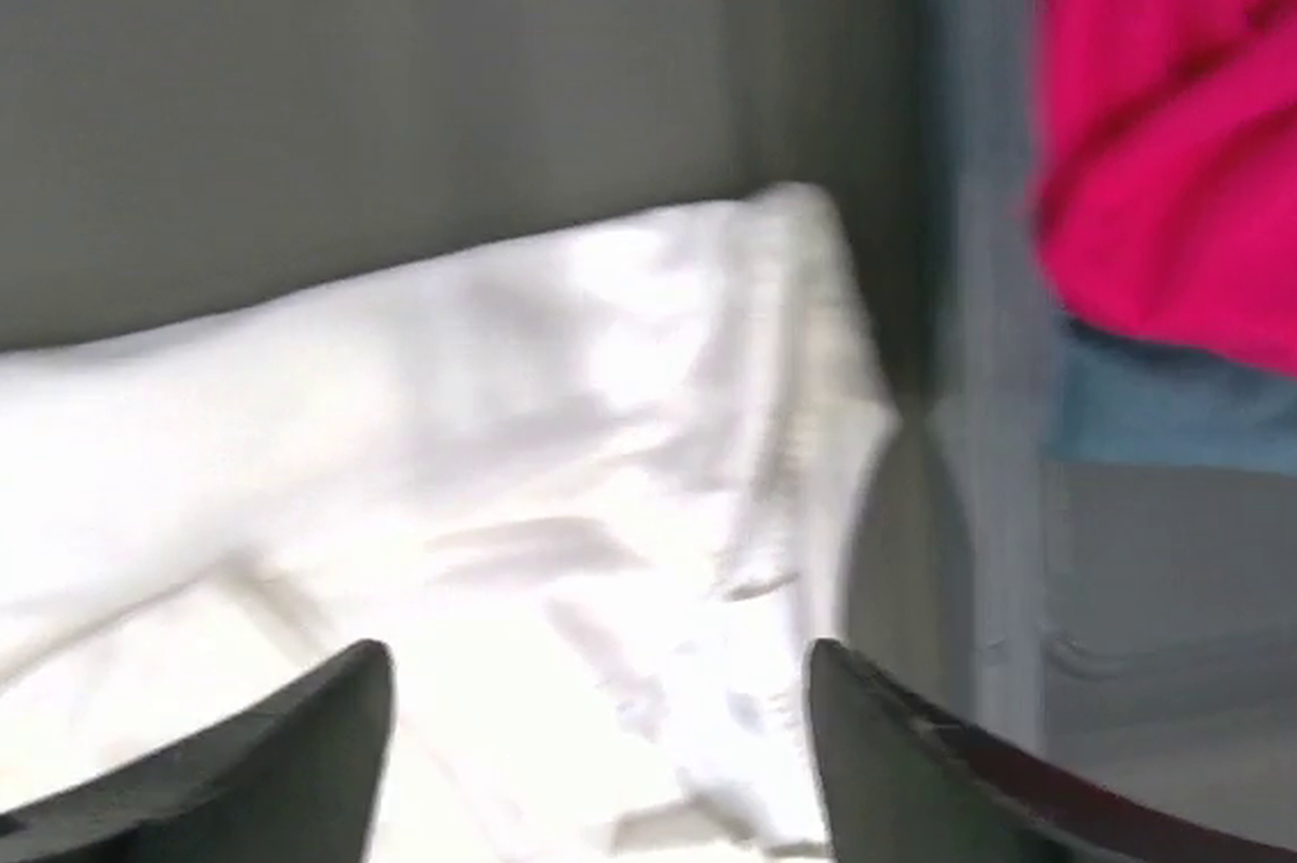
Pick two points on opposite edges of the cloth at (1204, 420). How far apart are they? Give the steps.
Real size ≈ 3.3 cm
Opposite edges: (1199, 465), (1213, 356)
Size in the image = √((1213 − 1199)² + (465 − 356)²) = 110 px
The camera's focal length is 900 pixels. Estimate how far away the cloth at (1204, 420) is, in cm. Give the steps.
Distance = focal length × real size / size in the image = 900 × 3.3 / 110 = 27.0 cm
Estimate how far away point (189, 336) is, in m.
0.230
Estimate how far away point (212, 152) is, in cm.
22.3
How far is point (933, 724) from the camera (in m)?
0.105
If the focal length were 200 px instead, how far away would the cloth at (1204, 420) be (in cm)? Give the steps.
Distance = focal length × real size / size in the image = 200 × 3.3 / 110 = 6.0 cm
